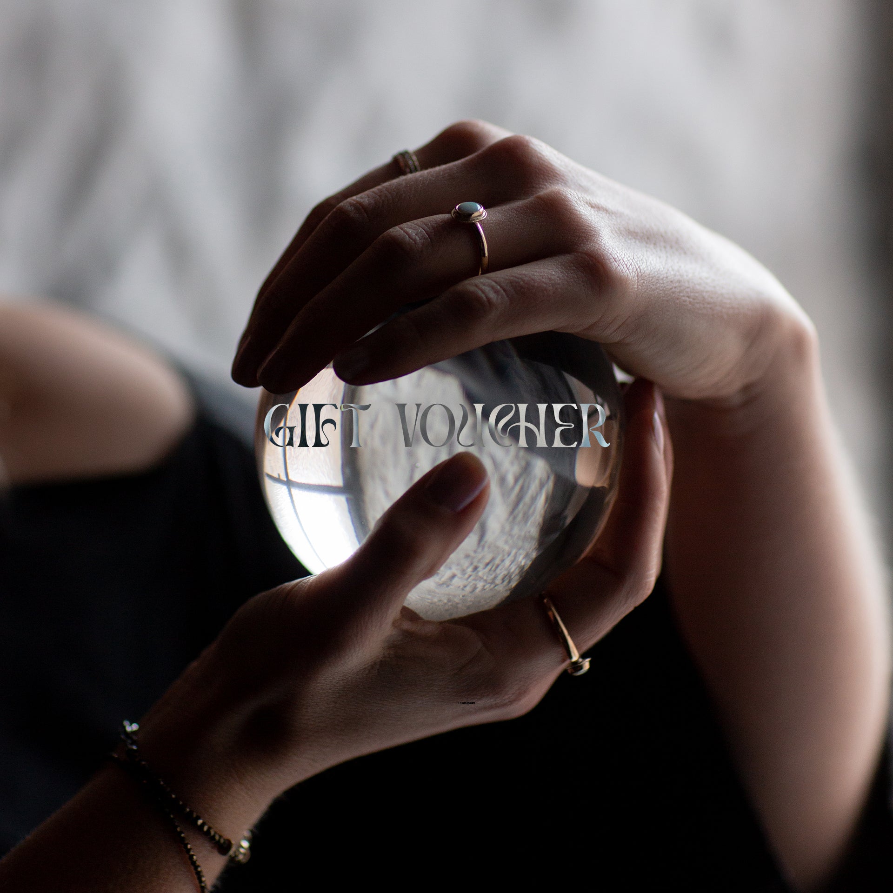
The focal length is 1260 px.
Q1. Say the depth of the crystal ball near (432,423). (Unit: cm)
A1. 31.9 centimetres

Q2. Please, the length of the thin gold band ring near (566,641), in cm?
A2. 2.5 centimetres

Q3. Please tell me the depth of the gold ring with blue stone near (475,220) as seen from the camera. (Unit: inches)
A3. 12.6 inches

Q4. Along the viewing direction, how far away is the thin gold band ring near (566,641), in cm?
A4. 36.2 centimetres

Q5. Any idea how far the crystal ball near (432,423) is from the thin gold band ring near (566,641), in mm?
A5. 84 millimetres

